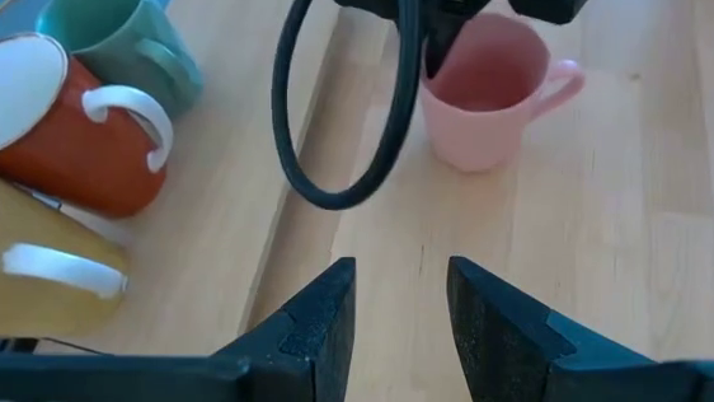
To line up on the green mug, the camera view shows the gripper should go up.
The handle near [37, 261] has a depth from the camera of 209 millimeters.
The lateral offset of the green mug from the gripper fingertips is 222 millimeters to the left.
